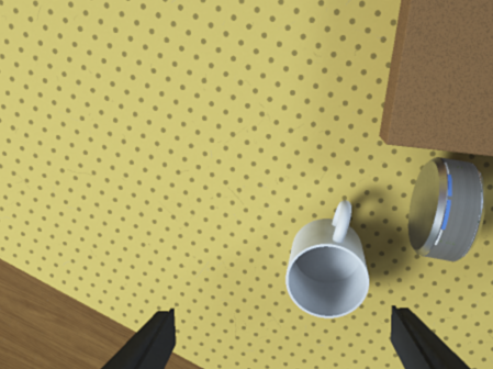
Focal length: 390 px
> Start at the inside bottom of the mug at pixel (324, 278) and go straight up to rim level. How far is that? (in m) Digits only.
0.057
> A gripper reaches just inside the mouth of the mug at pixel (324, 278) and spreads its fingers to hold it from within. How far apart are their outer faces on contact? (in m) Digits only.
0.069
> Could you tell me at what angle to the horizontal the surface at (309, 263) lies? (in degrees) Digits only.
0
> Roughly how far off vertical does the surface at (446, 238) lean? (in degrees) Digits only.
75
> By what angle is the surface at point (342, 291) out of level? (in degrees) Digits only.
90
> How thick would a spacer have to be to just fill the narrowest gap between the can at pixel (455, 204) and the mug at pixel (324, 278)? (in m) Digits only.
0.042
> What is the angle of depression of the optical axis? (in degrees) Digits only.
70
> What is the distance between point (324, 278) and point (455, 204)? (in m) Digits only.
0.165
